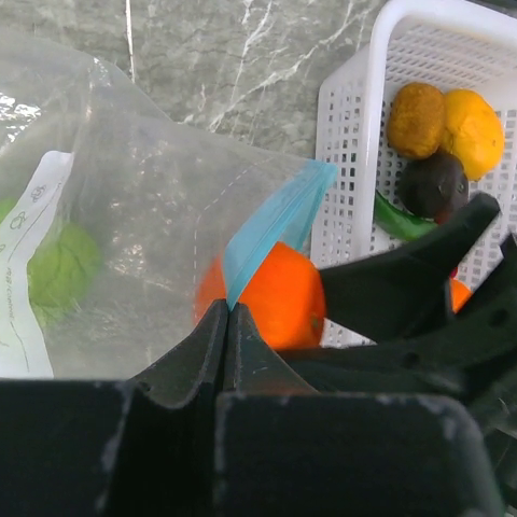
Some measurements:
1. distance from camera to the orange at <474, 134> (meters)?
Approx. 0.39 meters.
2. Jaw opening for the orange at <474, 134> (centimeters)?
Approx. 5 centimeters.
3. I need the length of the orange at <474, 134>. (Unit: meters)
Approx. 0.08 meters.
